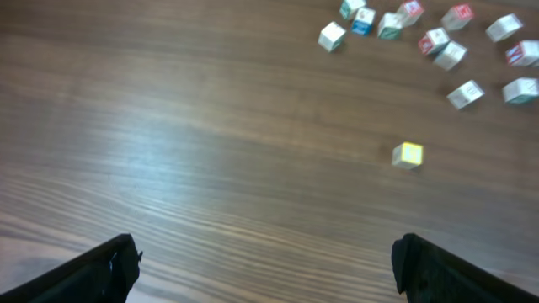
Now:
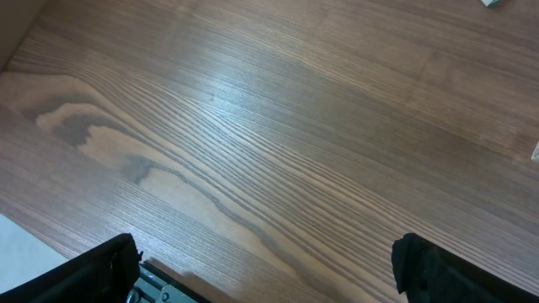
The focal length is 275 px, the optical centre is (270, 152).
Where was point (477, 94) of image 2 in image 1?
[343, 121]
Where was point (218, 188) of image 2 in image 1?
hidden
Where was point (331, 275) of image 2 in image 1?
out of view
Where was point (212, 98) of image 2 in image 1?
[109, 176]
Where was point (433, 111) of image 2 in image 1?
[312, 143]
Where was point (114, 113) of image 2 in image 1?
out of view
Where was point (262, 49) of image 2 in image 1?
[151, 119]
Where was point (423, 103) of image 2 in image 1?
[303, 138]
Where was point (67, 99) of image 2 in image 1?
out of view
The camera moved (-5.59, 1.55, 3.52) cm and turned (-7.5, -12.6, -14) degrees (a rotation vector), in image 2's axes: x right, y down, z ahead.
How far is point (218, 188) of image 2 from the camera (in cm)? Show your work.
Match in image 1: hidden, so can't triangulate
Depth ~ 39.3 cm
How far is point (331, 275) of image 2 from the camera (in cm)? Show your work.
Match in image 1: out of view, so can't triangulate
Depth ~ 35.4 cm
